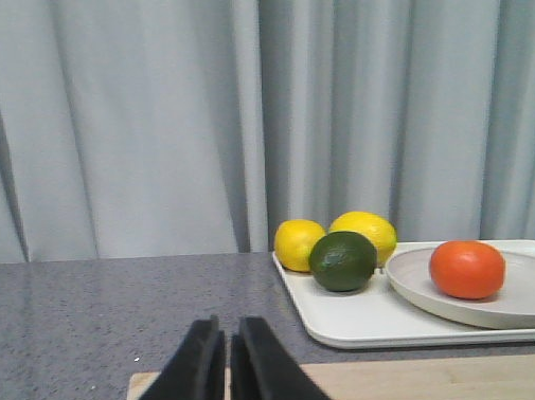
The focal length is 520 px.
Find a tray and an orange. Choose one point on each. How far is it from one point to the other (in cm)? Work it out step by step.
Tray: at (372, 317), depth ≈ 50.5 cm
Orange: at (466, 267), depth ≈ 51.2 cm
Gap across the image ≈ 10.6 cm
Depth gap = 51.2 − 50.5 = 0.7 cm
Distance = √(gap across the image² + depth gap²) = √(10.6² + 0.7²) = 10.6 cm
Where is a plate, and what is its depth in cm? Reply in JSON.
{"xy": [530, 301], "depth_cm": 53.3}
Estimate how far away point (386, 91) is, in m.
0.69
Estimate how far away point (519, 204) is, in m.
0.76
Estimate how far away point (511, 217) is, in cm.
76.0
